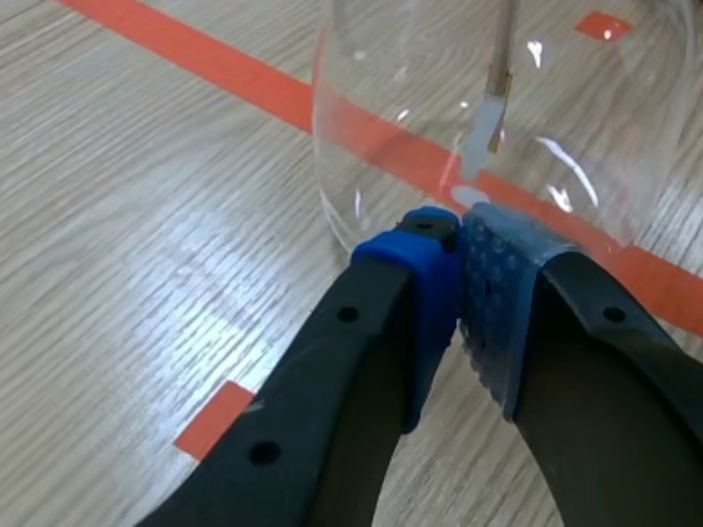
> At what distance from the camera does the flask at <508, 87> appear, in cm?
14.6 cm
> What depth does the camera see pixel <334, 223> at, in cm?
19.3 cm
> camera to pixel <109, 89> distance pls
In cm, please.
25.4 cm
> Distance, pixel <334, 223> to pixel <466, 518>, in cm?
8.1 cm
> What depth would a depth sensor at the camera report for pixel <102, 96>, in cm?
25.1 cm
